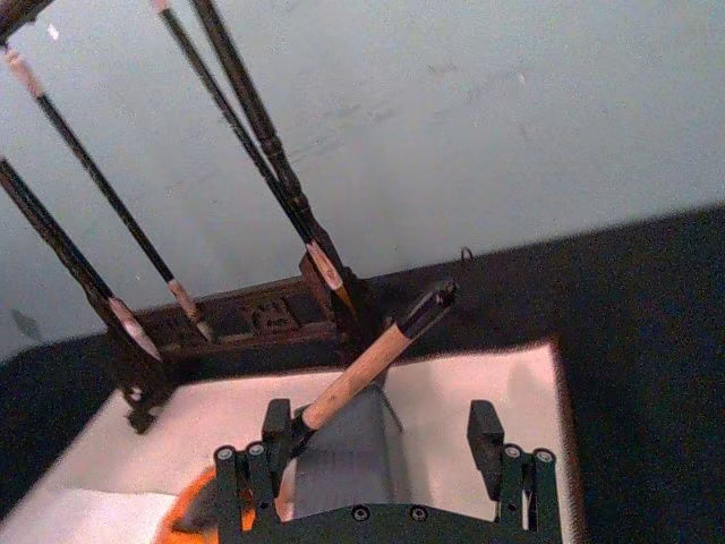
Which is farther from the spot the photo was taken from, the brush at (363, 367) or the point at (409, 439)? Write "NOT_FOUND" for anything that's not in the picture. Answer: Comparing how far the brush at (363, 367) and the point at (409, 439) are from the camera, the farther is the point at (409, 439).
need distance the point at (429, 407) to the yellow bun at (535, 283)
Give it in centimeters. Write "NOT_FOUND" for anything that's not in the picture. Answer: NOT_FOUND
